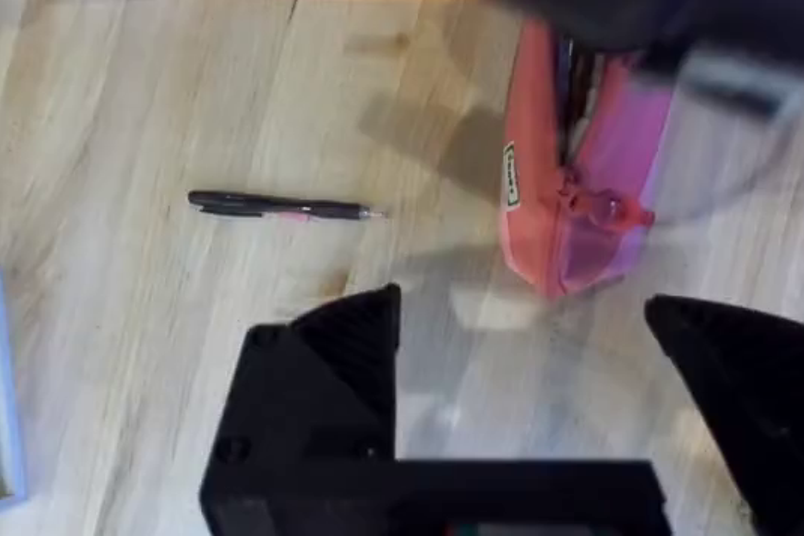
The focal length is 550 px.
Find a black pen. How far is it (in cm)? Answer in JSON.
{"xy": [233, 204], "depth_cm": 38.3}
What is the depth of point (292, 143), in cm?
38.4
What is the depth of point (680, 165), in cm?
33.2
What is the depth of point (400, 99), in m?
0.370
